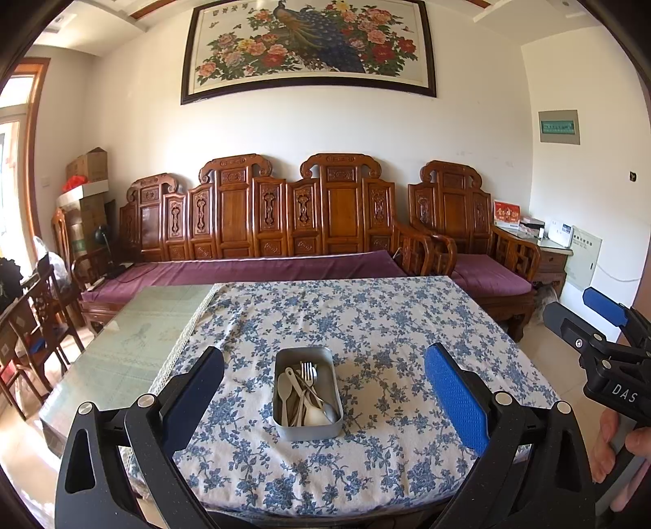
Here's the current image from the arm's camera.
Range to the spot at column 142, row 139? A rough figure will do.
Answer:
4 feet.
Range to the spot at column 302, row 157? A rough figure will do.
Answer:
5 feet.
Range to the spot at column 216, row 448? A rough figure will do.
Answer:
1 foot.
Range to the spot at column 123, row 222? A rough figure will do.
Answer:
5 feet.
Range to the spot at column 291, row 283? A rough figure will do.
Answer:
3 feet.
